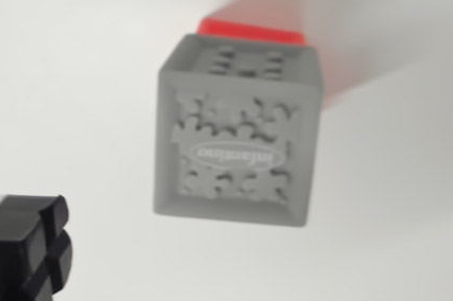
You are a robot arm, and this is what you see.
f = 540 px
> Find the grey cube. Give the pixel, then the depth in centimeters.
(237,134), 18.5 cm
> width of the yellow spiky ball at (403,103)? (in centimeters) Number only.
Yellow spiky ball not visible
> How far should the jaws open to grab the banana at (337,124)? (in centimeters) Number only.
Not in frame
